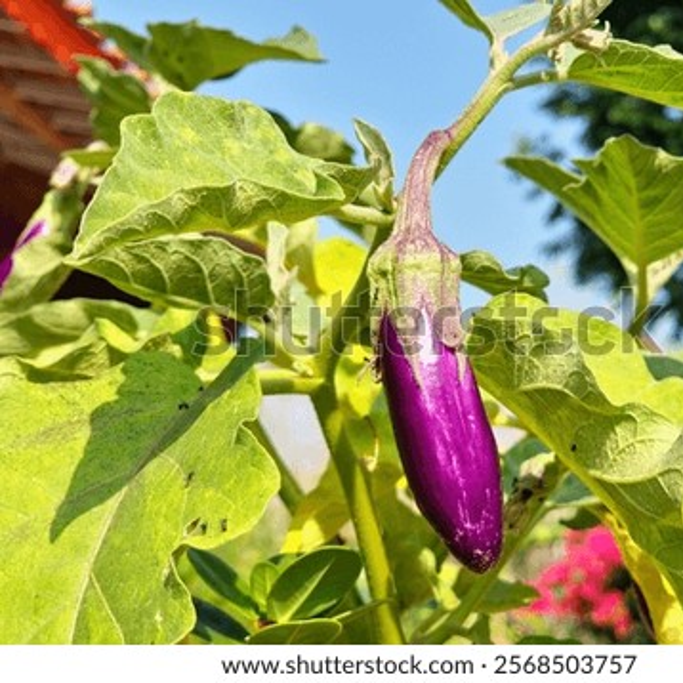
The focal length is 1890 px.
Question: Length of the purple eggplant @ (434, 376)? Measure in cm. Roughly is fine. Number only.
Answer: 12

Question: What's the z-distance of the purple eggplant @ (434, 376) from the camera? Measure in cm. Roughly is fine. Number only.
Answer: 55

